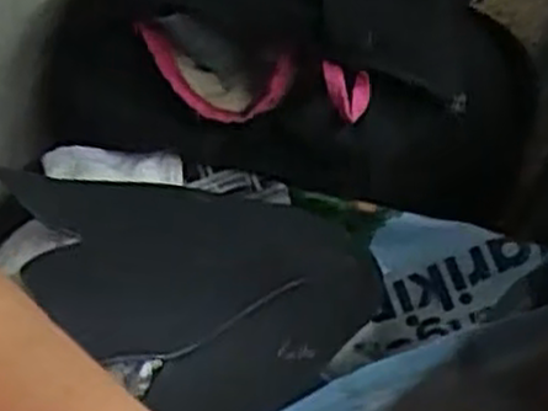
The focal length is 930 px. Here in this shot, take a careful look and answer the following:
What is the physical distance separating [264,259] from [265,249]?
0.011m

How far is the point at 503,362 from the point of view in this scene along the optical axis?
0.499m

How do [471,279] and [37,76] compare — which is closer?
[471,279]

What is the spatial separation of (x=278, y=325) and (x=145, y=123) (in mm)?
207

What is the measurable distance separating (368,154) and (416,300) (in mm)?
103

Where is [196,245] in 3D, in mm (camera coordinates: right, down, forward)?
(-48, 25, 586)

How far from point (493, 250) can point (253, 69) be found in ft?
0.701

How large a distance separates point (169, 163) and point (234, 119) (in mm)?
55

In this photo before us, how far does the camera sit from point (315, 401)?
0.481m

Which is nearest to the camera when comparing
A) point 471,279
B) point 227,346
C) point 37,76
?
point 227,346

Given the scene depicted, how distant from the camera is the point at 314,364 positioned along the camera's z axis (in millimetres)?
522

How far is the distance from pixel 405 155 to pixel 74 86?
0.793 feet

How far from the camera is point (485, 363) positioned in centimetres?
49.6

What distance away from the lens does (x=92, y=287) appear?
538 millimetres

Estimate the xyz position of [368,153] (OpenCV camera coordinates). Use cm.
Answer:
(6.4, -3.5, 62.1)

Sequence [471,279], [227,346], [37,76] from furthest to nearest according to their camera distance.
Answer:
[37,76]
[471,279]
[227,346]

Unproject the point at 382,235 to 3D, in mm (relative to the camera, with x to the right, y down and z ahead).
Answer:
(72, 20, 610)

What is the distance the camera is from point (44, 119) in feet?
2.251

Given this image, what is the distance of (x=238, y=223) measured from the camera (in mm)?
615

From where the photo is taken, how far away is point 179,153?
0.658 meters

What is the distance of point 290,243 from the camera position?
609 millimetres
